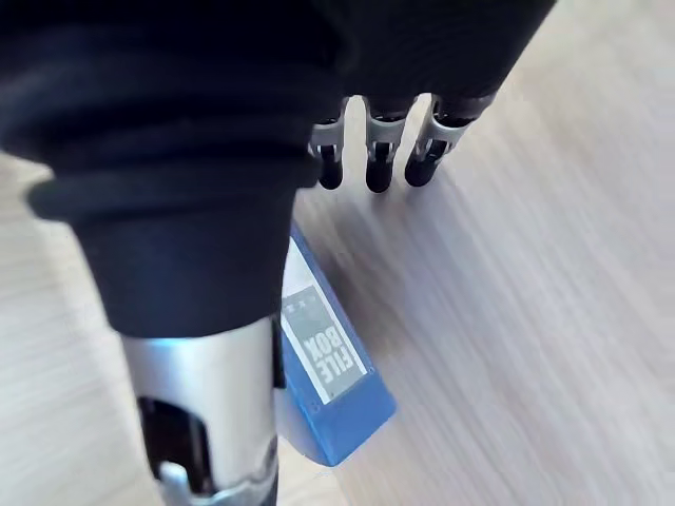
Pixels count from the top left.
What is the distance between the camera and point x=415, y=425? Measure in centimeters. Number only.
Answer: 21.9
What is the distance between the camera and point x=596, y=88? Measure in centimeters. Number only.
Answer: 10.9
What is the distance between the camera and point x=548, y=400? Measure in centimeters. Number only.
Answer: 15.5
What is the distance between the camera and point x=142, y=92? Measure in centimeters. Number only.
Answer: 4.7
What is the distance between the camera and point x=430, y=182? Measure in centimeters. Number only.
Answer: 16.0
